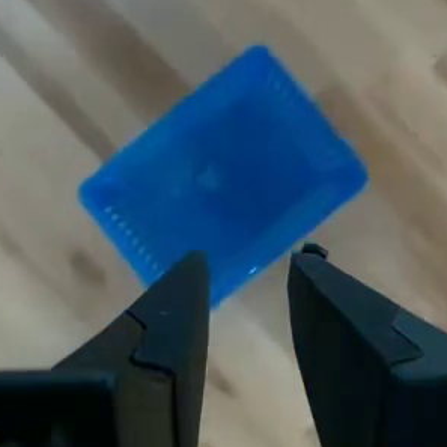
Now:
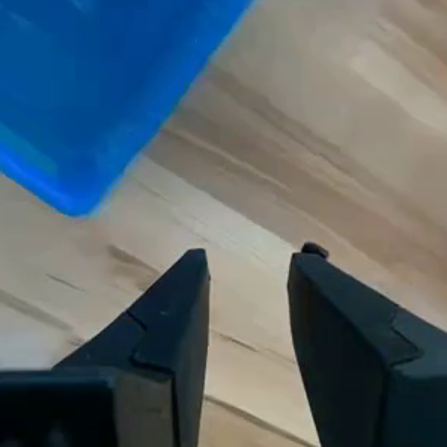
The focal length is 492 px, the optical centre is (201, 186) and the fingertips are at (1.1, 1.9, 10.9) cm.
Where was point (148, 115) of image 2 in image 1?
[244, 263]
